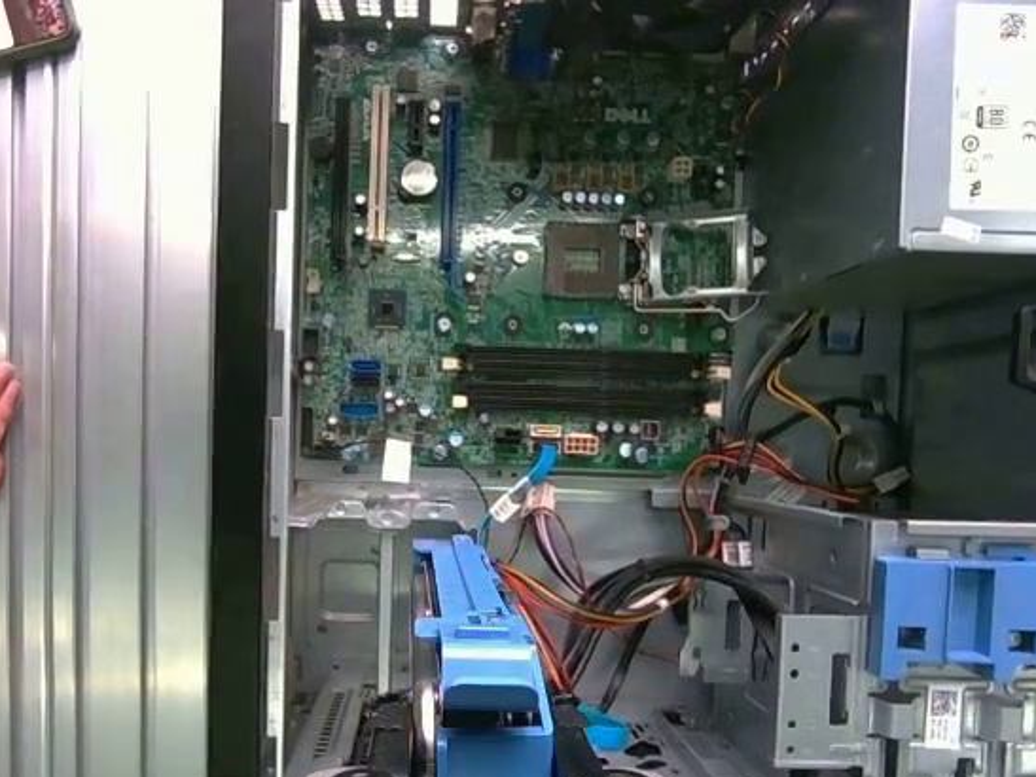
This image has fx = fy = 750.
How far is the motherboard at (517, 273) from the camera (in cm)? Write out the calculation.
Actual span: about 22.7 cm
Edge pixels: (510, 466), (526, 78)
Span in pixels = sqrt((526 - 510)^2 + (466 - 78)^2) = 388 px
Depth = focal length * actual span / span in pixels = 750 * 22.7 / 388 = 43.9 cm
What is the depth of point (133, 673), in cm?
46.2
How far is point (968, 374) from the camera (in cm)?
38.8
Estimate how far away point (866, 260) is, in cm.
31.4
